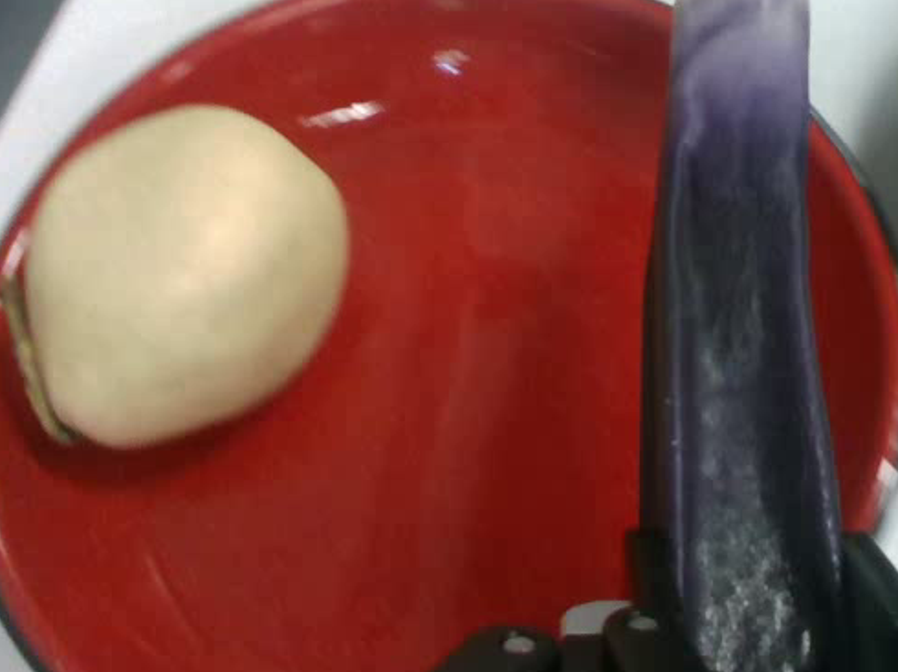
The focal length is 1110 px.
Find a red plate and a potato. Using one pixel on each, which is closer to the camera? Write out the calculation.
Red plate: pixel (438, 502), depth ~ 29.9 cm
Potato: pixel (178, 297), depth ~ 26.0 cm
Depths: 26.0 < 29.9
Closer: potato
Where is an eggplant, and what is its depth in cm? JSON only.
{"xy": [737, 374], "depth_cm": 18.7}
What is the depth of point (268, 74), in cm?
32.8
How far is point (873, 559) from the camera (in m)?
0.167
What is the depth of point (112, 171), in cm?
26.9
